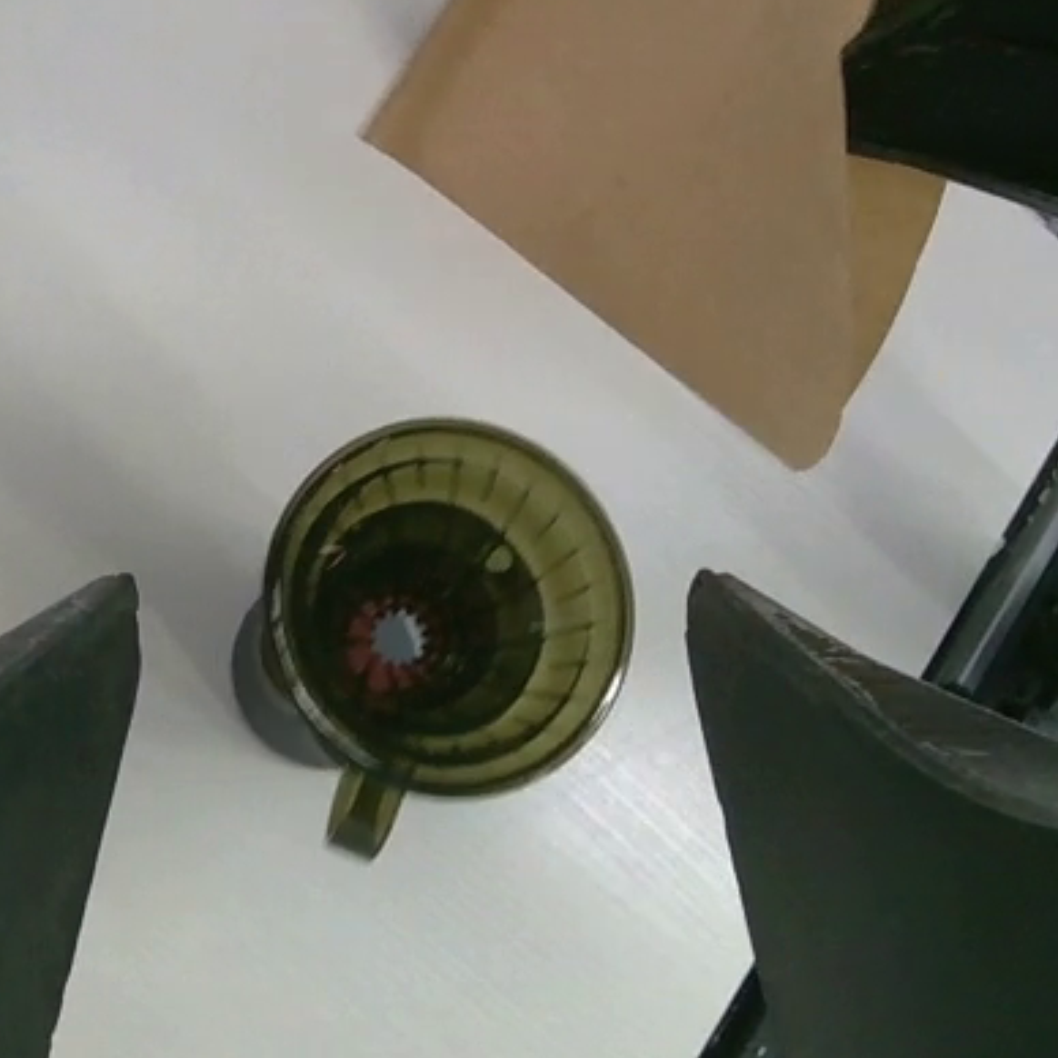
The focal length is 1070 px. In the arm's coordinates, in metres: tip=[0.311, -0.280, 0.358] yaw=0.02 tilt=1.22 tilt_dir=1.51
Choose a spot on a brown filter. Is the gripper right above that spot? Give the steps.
Brown filter: pixel (623, 91)
Going straight down, the gripper lands at: (294, 705)
Error right in the image ≈ 0.033 m
Error up in the image ≈ 0.080 m
Image right, in the arm's axes = (cos(yaw), sin(yaw)) = (cos(0.02), sin(0.02)) = (1.000, 0.020)
Image up, in the arm's axes = (-sin(yaw), cos(yaw)) = (-0.020, 1.000)
Move = error right * image right + error up * image up = 0.033 * (1.000, 0.020) + 0.080 * (-0.020, 1.000) = (0.031, 0.081) m
Target = tip + move = (0.311, -0.280) + (0.031, 0.081) = (0.342, -0.199) m
Distance to move = sqrt(0.031^2 + 0.081^2) = 0.087 m
Lined up (within 0.02 m)? 0.087 >= 0.02, so no
